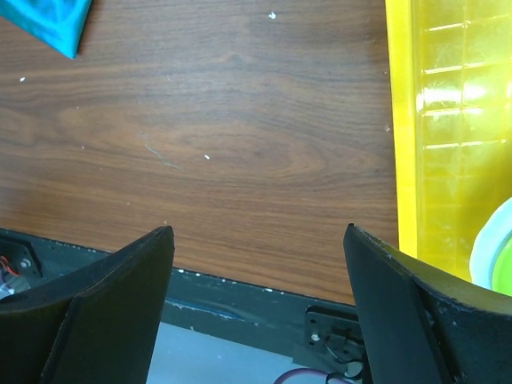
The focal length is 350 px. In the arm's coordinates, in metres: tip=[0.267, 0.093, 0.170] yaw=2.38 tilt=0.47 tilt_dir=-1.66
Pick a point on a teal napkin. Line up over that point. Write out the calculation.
Teal napkin: at (45, 1)
Spot straight below the gripper: (320, 117)
Error right in the image: about -0.246 m
Error up in the image: about 0.084 m
Image right, in the arm's axes = (cos(yaw), sin(yaw)) = (cos(2.38), sin(2.38)) = (-0.724, 0.690)
Image up, in the arm's axes = (-sin(yaw), cos(yaw)) = (-0.690, -0.724)
Move = error right * image right + error up * image up = -0.246 * (-0.724, 0.690) + 0.084 * (-0.690, -0.724) = (0.120, -0.231) m
Goal = tip + move = (0.267, 0.093) + (0.120, -0.231) = (0.387, -0.138) m
Length of the move = sqrt(0.120^2 + (-0.231)^2) = 0.260 m
Already lined up (within 0.02 m)? 0.260 >= 0.02, so no
